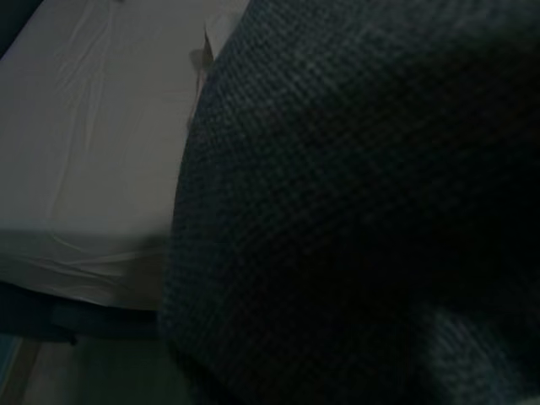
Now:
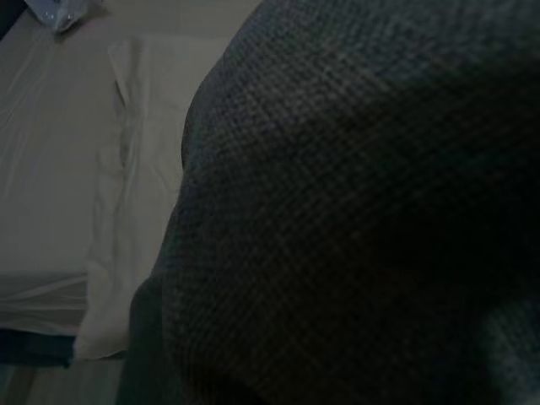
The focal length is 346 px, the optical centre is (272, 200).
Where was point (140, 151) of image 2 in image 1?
hidden
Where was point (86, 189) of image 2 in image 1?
[163, 163]
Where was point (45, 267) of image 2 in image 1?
[123, 235]
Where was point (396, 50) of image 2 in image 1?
moved
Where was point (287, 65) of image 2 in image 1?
moved
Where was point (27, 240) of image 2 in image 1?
[105, 206]
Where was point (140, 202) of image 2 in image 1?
hidden
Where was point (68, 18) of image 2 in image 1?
out of view
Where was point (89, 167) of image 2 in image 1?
[164, 141]
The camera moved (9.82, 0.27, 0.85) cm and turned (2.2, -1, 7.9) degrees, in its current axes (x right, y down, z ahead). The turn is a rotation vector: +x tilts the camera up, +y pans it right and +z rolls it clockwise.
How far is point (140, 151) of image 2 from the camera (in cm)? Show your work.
Match in image 1: hidden, so can't triangulate
Estimated depth: about 34.3 cm
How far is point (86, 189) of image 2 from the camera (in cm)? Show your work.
Match in image 1: (163, 163)
Lens distortion: small
Corrected for the turn = (163, 163) rotated by (-2.2, 1, -7.9) degrees = (167, 191)
Parallax in x = 167 - 86 = 81 px
Pixels from centre = 167 - 272 = -105 px
Depth = (focal length * move right - pixels from centre * move ahead) / parallax = (346 * 9.82 - (-105) * 0.85) / 81 = (3397.72 - (-89.25)) / 81 = 3486.97 / 81 = 43.0 cm
